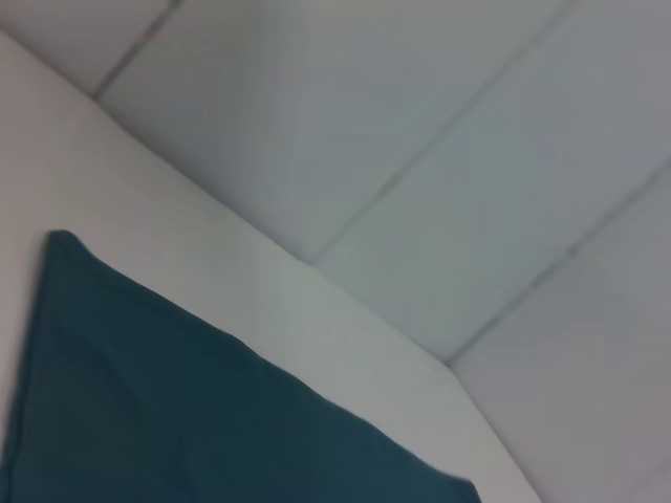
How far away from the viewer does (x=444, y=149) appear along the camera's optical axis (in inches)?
38.50

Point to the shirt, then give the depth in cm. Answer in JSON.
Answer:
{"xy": [157, 409], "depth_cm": 40.0}

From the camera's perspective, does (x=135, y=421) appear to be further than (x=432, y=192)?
No

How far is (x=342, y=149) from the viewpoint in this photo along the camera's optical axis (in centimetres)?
92.8

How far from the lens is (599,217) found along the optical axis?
1.136 meters

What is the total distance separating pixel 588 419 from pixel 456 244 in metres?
0.337

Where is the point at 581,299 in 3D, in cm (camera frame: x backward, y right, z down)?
(-109.6, 43.0, 7.3)

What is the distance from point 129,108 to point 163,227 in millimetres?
242

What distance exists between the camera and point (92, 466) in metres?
0.321

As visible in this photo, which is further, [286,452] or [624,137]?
[624,137]

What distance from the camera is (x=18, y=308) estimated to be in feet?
1.238

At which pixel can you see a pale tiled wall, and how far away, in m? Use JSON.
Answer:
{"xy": [419, 115], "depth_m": 0.937}

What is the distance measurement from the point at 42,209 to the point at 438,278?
740 mm

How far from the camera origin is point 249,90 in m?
0.848

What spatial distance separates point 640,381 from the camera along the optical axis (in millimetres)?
956

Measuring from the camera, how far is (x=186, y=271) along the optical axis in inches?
24.00

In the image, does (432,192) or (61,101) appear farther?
(432,192)

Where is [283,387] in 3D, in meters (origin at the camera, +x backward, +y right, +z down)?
(-0.565, -0.040, 0.116)

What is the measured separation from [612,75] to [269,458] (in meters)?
0.835
